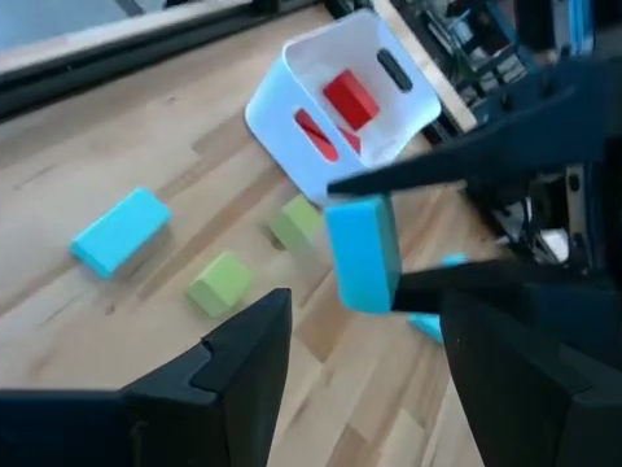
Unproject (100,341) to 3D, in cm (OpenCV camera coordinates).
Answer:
(-12.2, 6.3, 24.9)

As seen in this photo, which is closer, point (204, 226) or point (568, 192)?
point (568, 192)

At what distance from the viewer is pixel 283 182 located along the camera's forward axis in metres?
0.38

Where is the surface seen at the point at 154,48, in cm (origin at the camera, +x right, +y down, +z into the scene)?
(-12.5, -14.9, 34.6)

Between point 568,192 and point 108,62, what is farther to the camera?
point 108,62

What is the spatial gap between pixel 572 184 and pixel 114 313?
24.9cm

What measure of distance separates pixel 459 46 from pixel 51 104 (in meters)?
2.55

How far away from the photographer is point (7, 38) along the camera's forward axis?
117.7 cm

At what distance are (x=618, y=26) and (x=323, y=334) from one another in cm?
27.6

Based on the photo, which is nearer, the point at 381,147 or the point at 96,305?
the point at 96,305

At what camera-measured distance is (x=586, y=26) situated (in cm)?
13.6

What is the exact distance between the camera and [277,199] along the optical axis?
0.37m

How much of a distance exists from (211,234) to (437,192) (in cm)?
32.8

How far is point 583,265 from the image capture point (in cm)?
12.9

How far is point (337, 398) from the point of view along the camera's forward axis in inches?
12.96

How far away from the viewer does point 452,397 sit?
0.41 meters

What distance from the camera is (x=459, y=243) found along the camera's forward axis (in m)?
0.52
